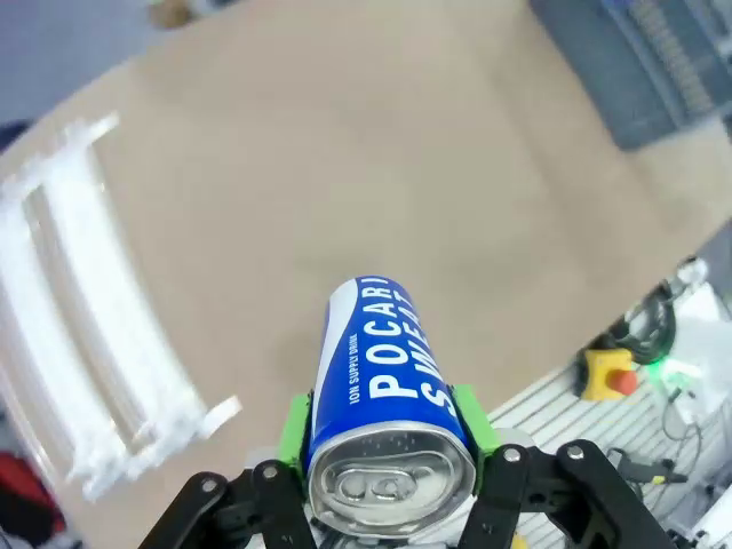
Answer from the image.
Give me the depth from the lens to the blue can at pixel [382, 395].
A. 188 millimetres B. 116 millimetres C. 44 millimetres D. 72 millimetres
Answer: B
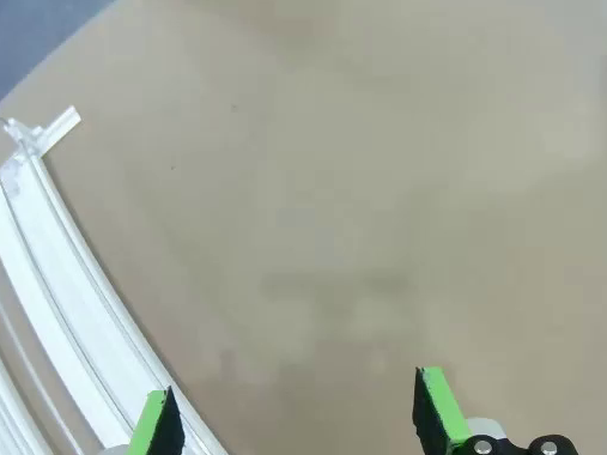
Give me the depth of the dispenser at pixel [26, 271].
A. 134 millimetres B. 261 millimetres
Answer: B
